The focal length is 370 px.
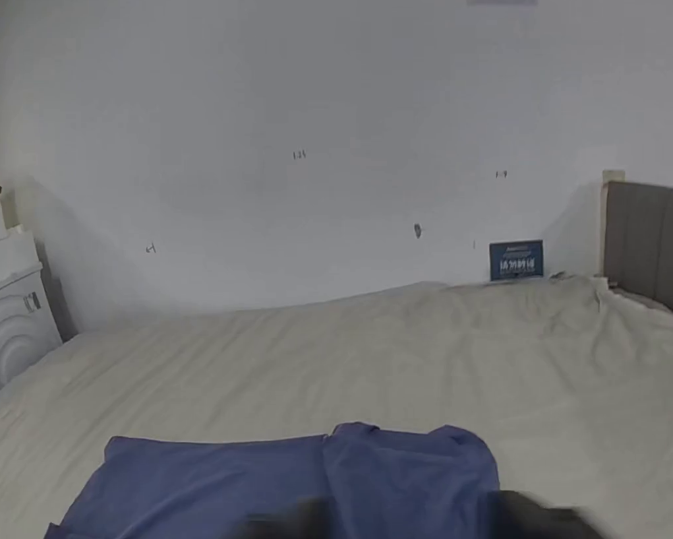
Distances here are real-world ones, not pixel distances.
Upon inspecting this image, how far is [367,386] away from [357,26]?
1042 millimetres

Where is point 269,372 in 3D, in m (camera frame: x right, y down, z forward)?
(-0.143, 0.206, 0.748)

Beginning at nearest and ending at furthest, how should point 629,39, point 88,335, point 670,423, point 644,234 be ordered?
point 670,423 → point 644,234 → point 629,39 → point 88,335

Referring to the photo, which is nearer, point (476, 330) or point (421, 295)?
point (476, 330)

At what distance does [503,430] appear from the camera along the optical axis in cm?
43.8

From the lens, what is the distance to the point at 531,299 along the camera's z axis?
870 mm

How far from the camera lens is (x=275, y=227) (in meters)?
1.235

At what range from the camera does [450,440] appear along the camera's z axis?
430 mm

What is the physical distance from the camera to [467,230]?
3.651 feet

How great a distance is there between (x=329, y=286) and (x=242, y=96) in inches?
27.47

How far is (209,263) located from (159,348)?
38.4 cm

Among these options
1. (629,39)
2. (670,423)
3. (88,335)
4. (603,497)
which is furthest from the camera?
(88,335)

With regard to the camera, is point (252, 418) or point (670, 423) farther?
point (252, 418)

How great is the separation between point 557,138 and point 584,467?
0.996 m

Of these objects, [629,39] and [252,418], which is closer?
[252,418]

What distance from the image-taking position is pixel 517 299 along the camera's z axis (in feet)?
2.891

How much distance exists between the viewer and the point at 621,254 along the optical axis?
80.6 centimetres

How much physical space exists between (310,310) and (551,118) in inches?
36.92

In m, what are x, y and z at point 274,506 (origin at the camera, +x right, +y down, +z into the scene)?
(-0.088, 0.281, 0.394)

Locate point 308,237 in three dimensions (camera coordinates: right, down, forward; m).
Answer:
(-0.091, -0.105, 1.220)

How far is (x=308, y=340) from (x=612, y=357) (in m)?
0.652

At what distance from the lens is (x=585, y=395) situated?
45.5 cm

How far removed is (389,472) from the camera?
15.29 inches
